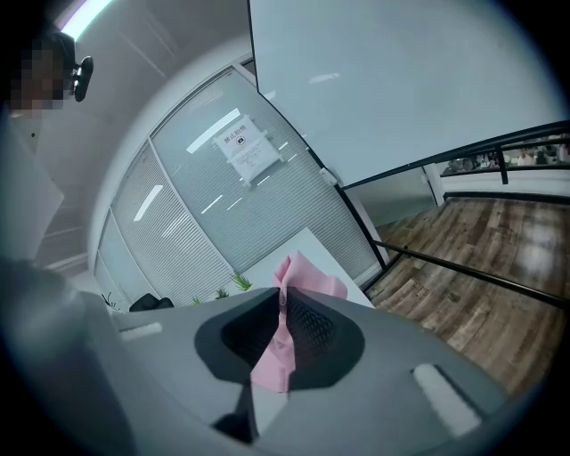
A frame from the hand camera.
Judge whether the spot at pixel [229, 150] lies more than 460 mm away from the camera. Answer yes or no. yes
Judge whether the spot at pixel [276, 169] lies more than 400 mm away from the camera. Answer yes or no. yes
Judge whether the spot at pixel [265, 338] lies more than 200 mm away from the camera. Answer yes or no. no
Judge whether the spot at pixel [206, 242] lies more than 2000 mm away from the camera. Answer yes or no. no
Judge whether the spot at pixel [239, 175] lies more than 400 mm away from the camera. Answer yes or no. yes
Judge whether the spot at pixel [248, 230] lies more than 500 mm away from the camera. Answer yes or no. yes
